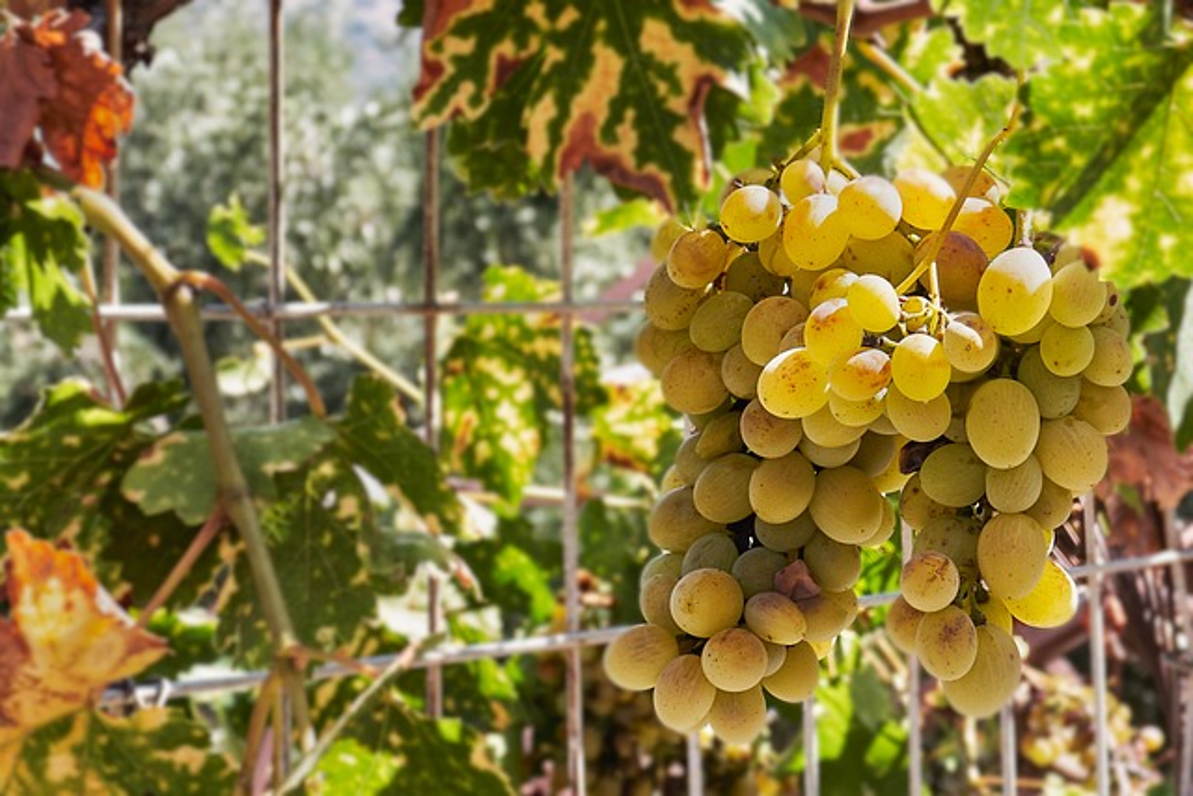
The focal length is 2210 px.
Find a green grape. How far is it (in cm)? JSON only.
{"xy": [987, 675], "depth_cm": 58.5}
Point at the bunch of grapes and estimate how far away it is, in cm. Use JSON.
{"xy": [852, 422], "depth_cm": 58.1}
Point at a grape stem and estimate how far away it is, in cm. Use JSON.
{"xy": [960, 204], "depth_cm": 58.5}
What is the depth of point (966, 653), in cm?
57.7
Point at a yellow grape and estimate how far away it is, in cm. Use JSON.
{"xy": [1003, 422], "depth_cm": 58.1}
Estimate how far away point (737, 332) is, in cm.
62.6
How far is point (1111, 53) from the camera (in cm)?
86.5
